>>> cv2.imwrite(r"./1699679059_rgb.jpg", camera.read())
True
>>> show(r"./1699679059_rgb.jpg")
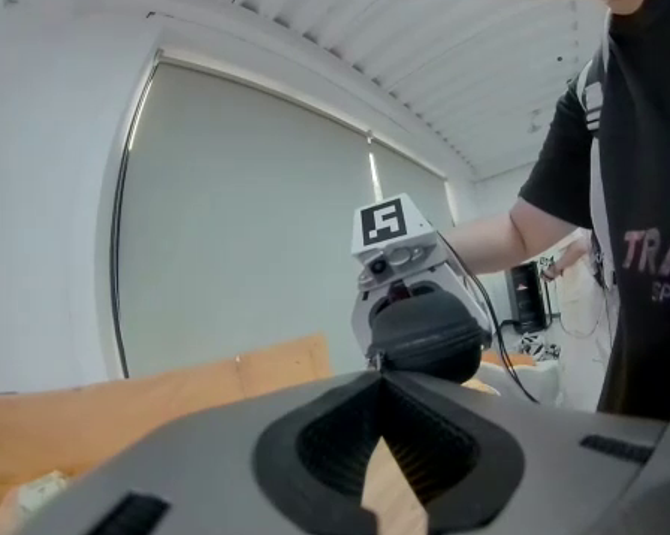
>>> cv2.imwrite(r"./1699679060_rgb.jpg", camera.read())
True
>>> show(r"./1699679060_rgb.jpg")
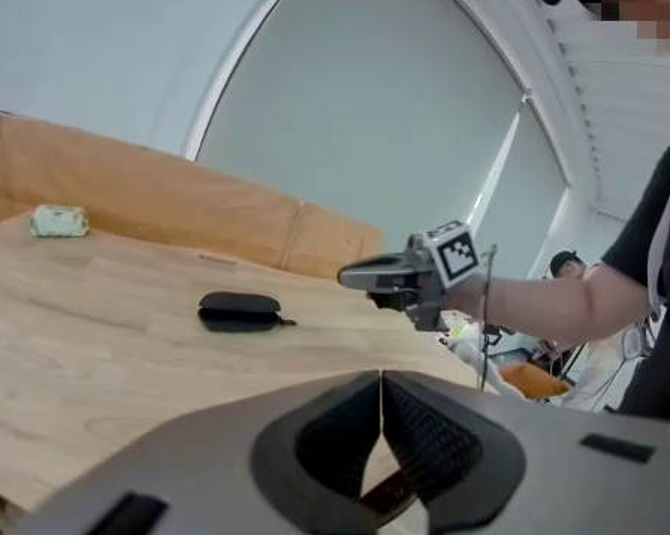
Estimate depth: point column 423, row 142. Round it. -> Somewhere near 4 feet.
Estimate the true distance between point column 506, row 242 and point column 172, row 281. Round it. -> Close to 8 feet.
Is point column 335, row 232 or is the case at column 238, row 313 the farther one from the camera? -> Point column 335, row 232, by depth.
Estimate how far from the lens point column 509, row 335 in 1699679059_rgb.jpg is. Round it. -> I'd say 8 feet.
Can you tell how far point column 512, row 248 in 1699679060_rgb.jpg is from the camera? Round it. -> 6 feet or so.
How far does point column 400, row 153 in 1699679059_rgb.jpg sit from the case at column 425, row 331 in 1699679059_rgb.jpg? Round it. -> About 9 feet, straight-line.
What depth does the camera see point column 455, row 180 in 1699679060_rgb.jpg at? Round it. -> I'd estimate 4 feet.
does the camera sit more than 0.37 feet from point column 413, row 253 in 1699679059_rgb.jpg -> Yes.
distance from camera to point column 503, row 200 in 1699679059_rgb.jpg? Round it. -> About 10 feet from the camera.
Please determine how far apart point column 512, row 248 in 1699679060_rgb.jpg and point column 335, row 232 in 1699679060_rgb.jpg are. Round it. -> Somewhere around 7 feet.
